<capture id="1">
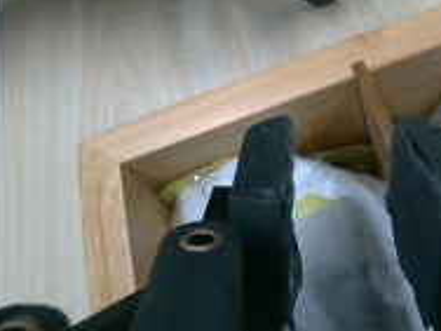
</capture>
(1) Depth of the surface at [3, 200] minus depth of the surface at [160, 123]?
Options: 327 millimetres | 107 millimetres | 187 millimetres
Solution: 107 millimetres
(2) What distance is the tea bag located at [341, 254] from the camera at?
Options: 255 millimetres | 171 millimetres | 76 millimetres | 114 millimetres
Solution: 114 millimetres
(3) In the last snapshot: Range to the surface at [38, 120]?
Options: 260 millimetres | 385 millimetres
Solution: 260 millimetres
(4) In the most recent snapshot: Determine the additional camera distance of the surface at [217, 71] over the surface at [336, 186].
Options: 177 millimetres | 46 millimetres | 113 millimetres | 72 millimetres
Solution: 113 millimetres
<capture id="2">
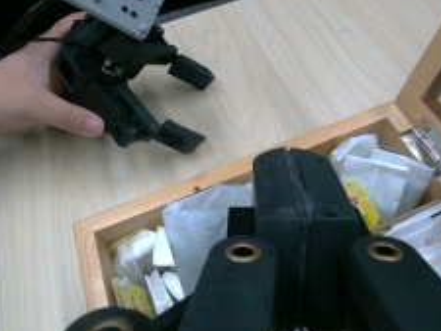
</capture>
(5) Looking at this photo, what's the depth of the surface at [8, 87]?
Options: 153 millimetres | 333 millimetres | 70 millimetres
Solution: 333 millimetres
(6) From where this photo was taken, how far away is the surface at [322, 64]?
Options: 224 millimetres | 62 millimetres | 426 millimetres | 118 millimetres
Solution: 426 millimetres
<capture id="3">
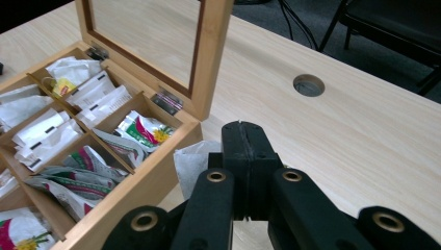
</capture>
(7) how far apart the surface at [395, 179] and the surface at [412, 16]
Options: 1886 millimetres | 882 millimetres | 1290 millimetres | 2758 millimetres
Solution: 882 millimetres
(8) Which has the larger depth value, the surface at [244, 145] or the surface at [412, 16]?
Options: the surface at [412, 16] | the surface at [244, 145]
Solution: the surface at [412, 16]
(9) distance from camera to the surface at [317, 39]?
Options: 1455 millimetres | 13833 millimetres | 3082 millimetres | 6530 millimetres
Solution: 1455 millimetres
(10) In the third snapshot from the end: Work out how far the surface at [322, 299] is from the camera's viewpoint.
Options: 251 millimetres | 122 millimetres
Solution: 122 millimetres
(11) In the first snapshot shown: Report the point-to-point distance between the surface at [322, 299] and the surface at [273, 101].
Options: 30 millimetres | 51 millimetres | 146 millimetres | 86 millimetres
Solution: 51 millimetres
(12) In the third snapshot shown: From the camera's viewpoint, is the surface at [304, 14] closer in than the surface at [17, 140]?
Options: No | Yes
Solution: No
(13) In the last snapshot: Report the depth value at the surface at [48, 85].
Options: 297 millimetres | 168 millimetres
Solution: 297 millimetres
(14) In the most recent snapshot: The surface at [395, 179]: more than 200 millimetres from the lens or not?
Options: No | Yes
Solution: Yes
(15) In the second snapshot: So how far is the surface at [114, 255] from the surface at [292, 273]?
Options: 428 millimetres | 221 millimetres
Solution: 221 millimetres
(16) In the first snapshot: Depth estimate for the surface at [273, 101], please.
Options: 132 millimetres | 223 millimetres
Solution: 132 millimetres
